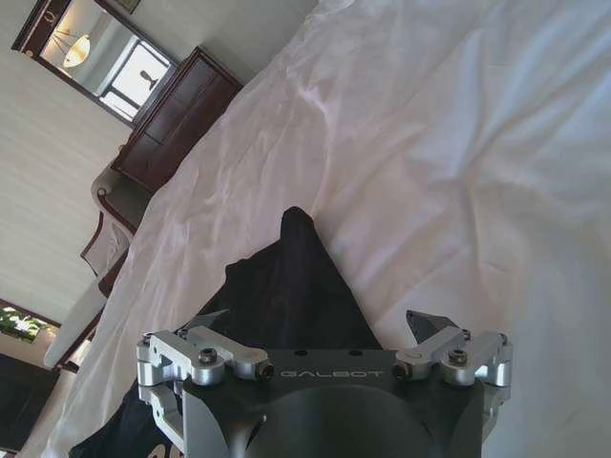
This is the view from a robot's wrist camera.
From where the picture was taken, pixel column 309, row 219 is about 0.399 m away.
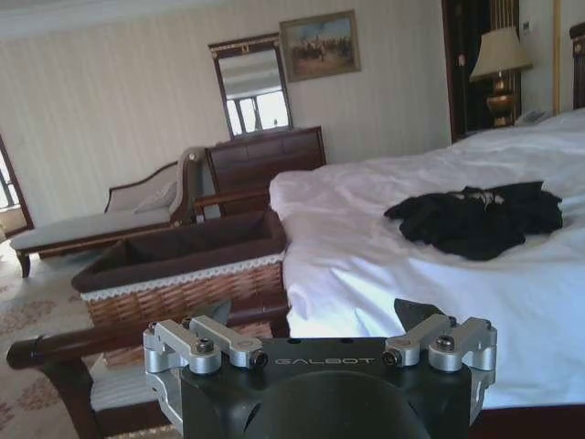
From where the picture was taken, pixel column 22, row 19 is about 3.424 m away.
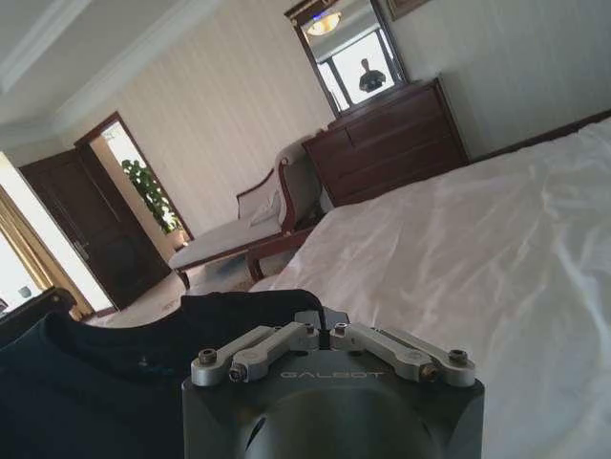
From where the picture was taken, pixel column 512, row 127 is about 2.913 m away.
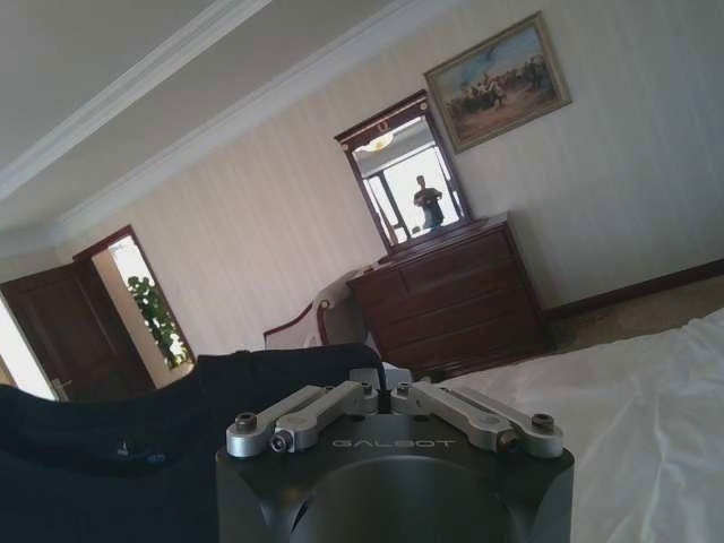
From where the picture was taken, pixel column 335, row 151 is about 3.338 m away.
